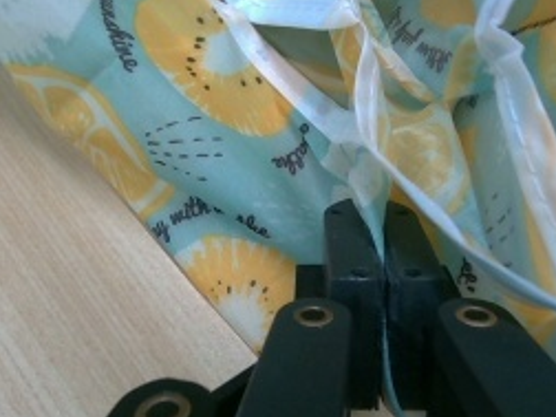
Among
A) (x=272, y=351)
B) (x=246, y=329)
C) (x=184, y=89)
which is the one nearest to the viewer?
(x=272, y=351)

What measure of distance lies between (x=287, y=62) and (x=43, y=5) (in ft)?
0.230

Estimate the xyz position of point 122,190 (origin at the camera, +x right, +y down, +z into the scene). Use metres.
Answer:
(-0.040, -0.005, 0.130)

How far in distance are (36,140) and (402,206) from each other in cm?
11.0

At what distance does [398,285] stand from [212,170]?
0.056m

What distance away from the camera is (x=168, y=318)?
0.124 metres

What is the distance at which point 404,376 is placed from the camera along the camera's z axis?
0.078 meters

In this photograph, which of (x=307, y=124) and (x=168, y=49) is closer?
(x=307, y=124)

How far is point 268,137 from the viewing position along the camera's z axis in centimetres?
12.5

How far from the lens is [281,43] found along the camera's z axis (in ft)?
0.397

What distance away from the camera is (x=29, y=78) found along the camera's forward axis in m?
0.133

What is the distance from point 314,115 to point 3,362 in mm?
96

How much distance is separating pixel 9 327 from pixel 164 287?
0.039 metres

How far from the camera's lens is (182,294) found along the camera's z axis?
0.405 ft

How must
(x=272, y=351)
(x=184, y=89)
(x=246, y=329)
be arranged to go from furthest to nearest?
(x=184, y=89) > (x=246, y=329) > (x=272, y=351)

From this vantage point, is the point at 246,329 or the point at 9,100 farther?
the point at 9,100

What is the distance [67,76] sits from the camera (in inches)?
5.35

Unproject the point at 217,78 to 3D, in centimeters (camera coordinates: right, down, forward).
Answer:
(-1.6, -3.6, 13.3)

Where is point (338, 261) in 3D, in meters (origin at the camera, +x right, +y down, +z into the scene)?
(0.010, 0.009, 0.081)

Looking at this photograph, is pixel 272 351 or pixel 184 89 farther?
pixel 184 89

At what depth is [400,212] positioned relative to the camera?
0.096 metres

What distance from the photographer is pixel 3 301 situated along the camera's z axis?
0.424 feet

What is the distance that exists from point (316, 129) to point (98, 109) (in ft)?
0.210
